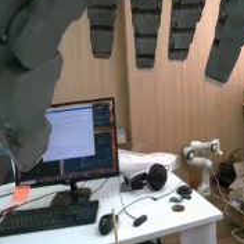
[request] From where this photo was taken, how far away is pixel (154, 118)? Measure in cm. Roughly is fine. Leave out the unit.
[reply] 269
[request] From the camera's viewpoint, is the monitor at pixel (74, 130) closer in than the mouse at pixel (106, 223)? True or false?
[reply] false
[request] Is the desk at pixel (162, 217) in excess of 40 centimeters from the lens? True or false?
[reply] true
